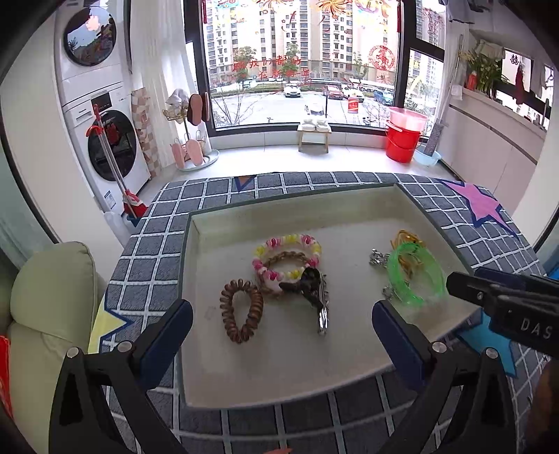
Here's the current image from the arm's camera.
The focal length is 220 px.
Measured from the camera, the spot at (145, 121) is 123 cm away.
The distance between the lens and the spot at (319, 132) is 158 cm.
The z-distance from the camera to the spot at (393, 372) is 14 cm.
The camera is separated from the spot at (266, 245) by 23 cm.
The camera sees the spot at (320, 81) at a depth of 148 cm.
The range from the camera to the spot at (195, 301) is 20 cm.
The distance from the camera to the spot at (168, 304) is 20 cm.
